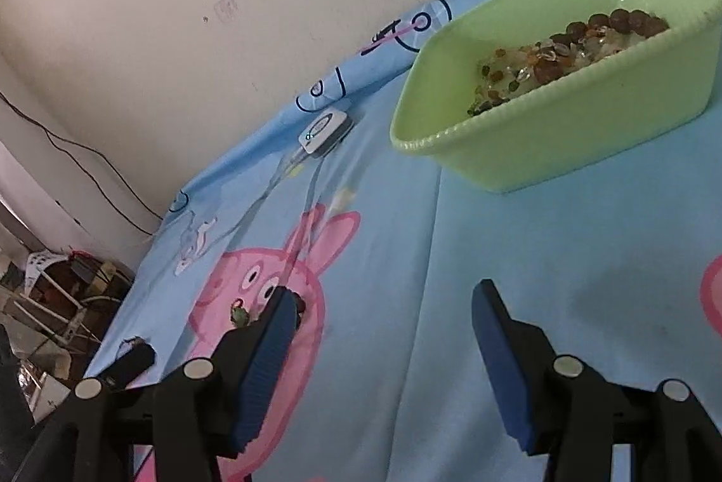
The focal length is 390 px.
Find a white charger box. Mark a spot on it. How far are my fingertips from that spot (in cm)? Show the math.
Where the fingertips would meet: pixel (386, 304), depth: about 12.9 cm
White charger box: pixel (323, 131), depth: about 42.3 cm
Forward = object depth - fingertip depth = 42.3 - 12.9 = 29.4 cm
Right of the fingertips: about -6.6 cm
Down from the fingertips: about -10.8 cm
Distance = sqrt(forward^2 + right^2 + down^2) = sqrt(29.4^2 + (-6.6)^2 + (-10.8)^2) = 32.0 cm
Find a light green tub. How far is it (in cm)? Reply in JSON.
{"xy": [563, 80], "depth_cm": 12.2}
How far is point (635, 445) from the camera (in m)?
0.058
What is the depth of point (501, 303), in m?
0.105
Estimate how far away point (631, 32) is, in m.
0.188
